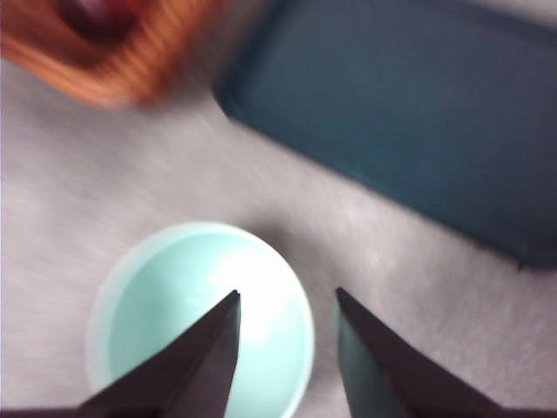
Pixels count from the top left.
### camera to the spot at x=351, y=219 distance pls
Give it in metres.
~0.265 metres.

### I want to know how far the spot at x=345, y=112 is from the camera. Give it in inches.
~11.1 inches.

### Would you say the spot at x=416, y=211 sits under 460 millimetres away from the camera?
Yep.

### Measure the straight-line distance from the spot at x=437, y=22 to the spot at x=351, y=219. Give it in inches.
~6.2 inches.

